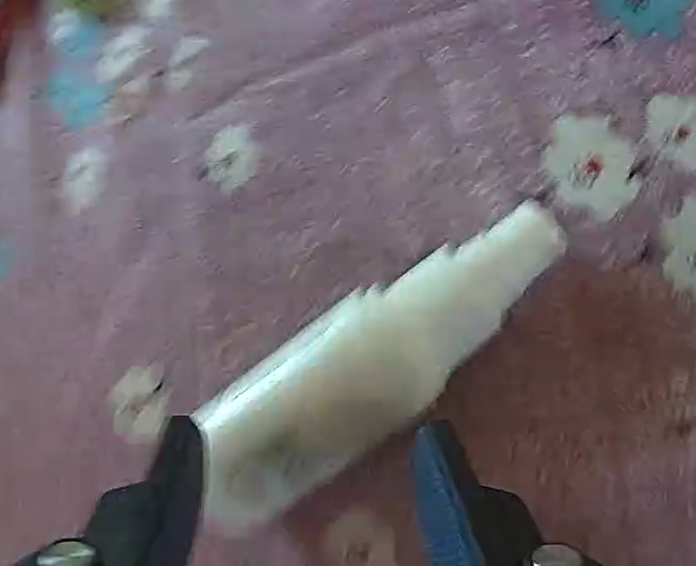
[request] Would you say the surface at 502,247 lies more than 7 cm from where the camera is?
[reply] Yes.
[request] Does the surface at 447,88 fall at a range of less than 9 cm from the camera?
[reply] No.
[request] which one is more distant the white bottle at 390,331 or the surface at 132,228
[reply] I'd go with the surface at 132,228.
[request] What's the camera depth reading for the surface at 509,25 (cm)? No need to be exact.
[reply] About 16 cm from the camera.
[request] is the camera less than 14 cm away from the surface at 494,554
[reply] Yes.
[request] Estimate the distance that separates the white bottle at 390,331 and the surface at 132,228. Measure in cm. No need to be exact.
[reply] ~11 cm
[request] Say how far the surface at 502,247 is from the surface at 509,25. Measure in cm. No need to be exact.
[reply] roughly 7 cm
